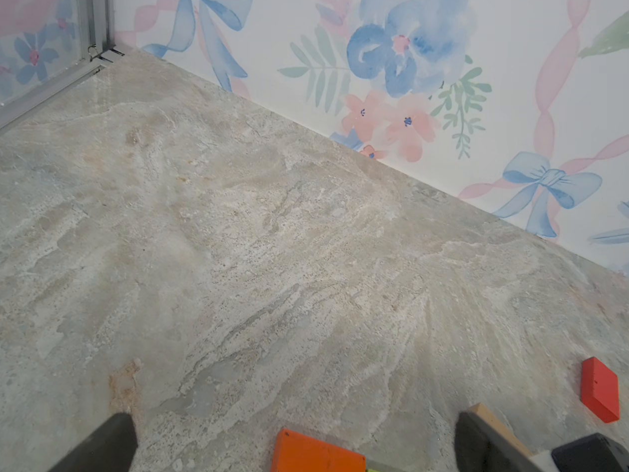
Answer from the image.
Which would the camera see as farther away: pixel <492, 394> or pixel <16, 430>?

pixel <492, 394>

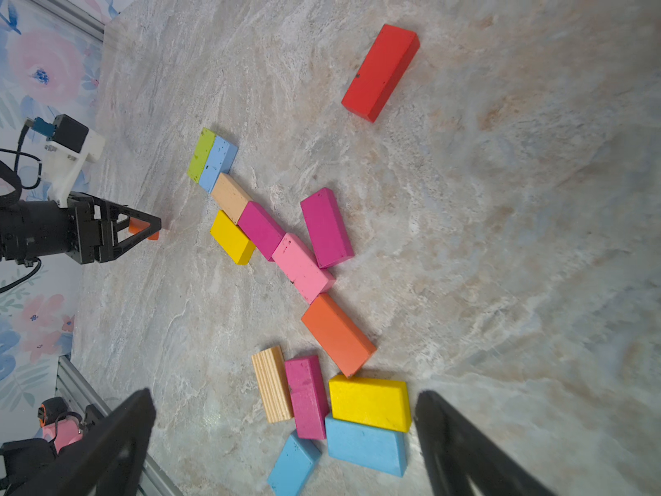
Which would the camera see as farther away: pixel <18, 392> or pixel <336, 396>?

pixel <18, 392>

